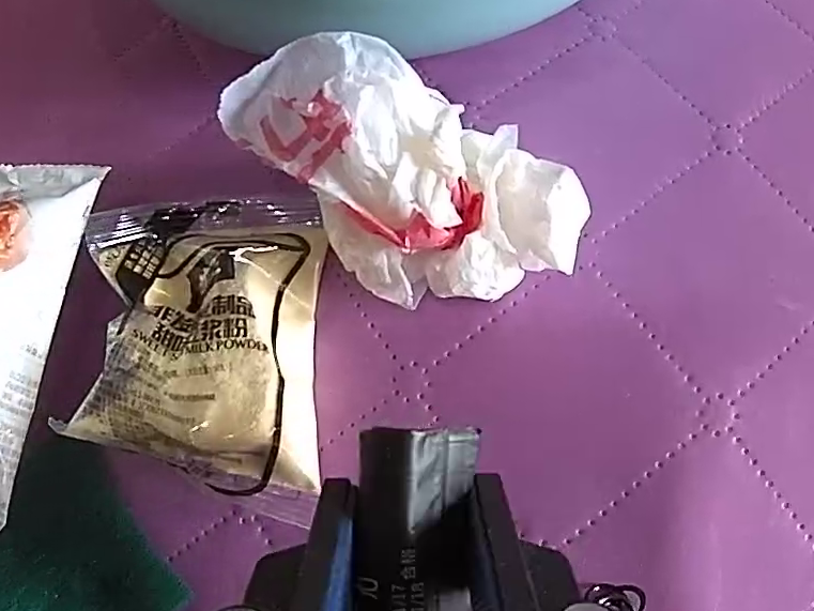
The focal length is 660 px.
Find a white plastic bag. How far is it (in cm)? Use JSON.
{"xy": [438, 205], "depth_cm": 15.0}
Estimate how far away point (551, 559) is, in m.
0.095
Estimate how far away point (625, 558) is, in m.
0.154
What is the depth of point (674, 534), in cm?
15.3
